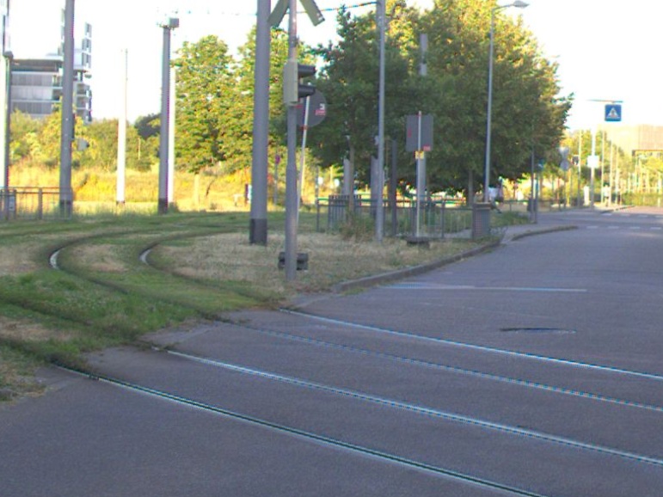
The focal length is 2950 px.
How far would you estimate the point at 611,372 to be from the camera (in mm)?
23426

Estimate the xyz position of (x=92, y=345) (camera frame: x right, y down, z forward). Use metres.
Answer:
(-1.95, 0.79, 24.16)

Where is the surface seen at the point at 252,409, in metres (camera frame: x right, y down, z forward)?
(-0.51, 1.04, 19.10)

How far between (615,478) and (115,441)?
3.05m

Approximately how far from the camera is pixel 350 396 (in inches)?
801

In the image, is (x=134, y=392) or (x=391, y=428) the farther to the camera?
(x=134, y=392)

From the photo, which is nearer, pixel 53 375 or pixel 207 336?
pixel 53 375

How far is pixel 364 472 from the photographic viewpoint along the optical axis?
15.4 meters

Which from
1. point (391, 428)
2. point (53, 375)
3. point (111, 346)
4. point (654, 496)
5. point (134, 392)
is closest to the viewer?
point (654, 496)

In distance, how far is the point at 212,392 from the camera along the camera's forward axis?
67.5 ft

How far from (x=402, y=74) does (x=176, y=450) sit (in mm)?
48749

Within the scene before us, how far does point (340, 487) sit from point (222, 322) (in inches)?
576

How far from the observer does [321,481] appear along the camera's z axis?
14.8 meters

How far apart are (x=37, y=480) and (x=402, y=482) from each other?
183cm

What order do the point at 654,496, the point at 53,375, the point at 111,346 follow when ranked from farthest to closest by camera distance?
the point at 111,346 → the point at 53,375 → the point at 654,496

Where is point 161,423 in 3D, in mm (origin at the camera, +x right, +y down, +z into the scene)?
(-1036, 1057, 17991)

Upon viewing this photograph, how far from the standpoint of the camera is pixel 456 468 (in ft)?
51.7

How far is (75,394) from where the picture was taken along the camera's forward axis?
20034mm

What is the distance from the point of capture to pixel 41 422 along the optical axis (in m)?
17.8

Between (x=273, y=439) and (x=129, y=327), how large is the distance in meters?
10.1

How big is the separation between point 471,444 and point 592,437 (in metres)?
1.18

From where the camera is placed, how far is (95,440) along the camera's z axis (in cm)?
1673
